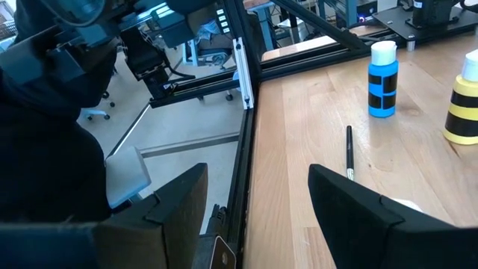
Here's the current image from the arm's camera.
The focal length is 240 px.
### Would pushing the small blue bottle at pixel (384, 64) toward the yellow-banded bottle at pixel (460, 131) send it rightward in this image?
Yes.

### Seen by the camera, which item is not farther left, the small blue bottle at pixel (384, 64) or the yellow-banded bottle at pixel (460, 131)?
The yellow-banded bottle.

